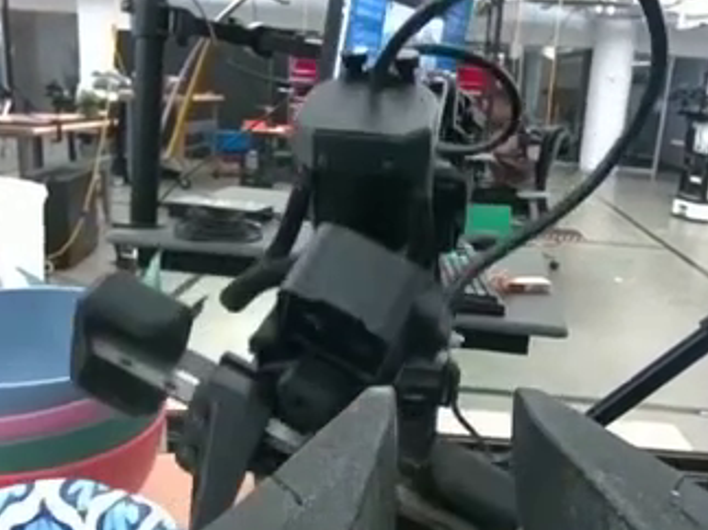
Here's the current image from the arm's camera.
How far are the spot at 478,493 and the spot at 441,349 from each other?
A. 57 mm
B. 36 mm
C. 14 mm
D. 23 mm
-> A.
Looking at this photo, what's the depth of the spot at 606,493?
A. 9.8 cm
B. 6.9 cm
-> B.
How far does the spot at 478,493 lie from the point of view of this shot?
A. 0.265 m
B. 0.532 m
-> A.
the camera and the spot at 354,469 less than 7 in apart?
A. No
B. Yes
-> B.
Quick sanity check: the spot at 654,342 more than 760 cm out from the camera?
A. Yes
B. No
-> B.
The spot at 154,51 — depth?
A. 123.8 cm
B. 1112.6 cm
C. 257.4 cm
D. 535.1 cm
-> A.
